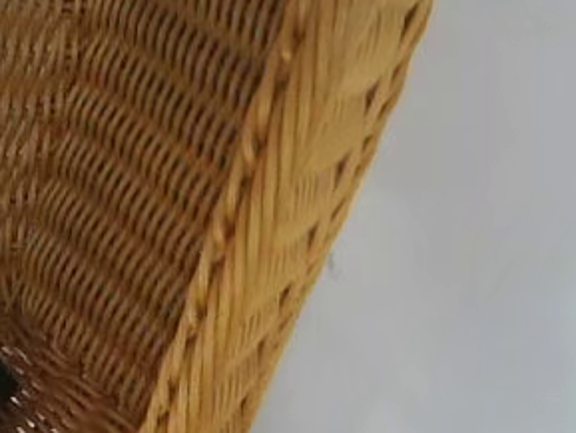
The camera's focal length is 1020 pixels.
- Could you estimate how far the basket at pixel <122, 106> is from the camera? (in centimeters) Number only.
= 36.7
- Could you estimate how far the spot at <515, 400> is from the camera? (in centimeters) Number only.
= 28.9
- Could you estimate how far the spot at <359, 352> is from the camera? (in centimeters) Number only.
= 31.7
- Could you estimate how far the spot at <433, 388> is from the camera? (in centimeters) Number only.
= 30.3
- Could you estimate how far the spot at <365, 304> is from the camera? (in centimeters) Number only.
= 31.5
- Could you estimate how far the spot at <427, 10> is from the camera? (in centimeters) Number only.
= 29.2
